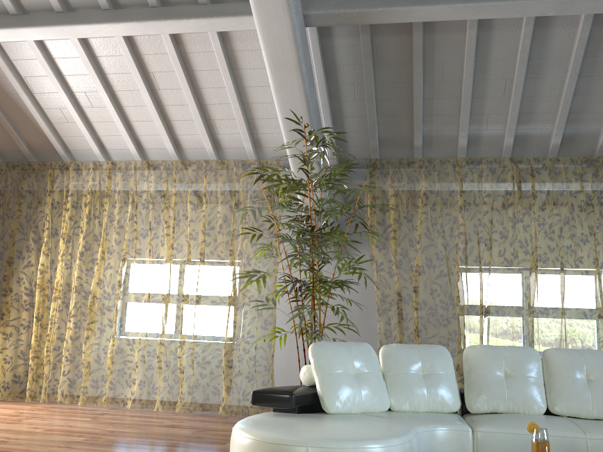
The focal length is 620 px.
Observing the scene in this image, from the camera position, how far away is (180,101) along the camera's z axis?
19.8 feet

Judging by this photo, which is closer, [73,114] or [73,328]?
[73,114]

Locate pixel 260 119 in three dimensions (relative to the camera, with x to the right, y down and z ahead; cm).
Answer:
(-41, -105, 609)

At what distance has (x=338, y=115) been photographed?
5.92 m

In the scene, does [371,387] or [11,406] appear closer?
[371,387]

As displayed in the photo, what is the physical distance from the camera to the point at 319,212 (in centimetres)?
468

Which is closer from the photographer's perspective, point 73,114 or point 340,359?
point 340,359

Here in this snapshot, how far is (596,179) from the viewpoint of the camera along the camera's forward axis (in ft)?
35.5

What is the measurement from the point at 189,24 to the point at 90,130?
6.93ft

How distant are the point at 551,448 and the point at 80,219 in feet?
47.9

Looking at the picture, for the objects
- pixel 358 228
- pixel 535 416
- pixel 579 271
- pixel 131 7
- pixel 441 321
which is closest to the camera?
pixel 535 416

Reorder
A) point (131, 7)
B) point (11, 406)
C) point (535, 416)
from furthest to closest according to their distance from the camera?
point (11, 406), point (131, 7), point (535, 416)

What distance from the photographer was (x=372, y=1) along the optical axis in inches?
185

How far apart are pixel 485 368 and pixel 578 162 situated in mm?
8505

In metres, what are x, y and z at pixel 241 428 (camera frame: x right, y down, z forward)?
(-0.28, 0.96, 2.92)

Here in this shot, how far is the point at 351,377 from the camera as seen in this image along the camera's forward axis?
3.58m

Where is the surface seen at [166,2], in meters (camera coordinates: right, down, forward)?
(-1.12, -1.85, 5.13)

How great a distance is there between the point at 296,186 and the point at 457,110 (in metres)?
1.80

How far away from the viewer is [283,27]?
4.49 metres

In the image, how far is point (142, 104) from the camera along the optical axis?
20.1 feet

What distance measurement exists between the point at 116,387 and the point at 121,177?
5.01m

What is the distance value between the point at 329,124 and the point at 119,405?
10.4 m

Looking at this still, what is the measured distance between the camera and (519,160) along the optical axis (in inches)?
454
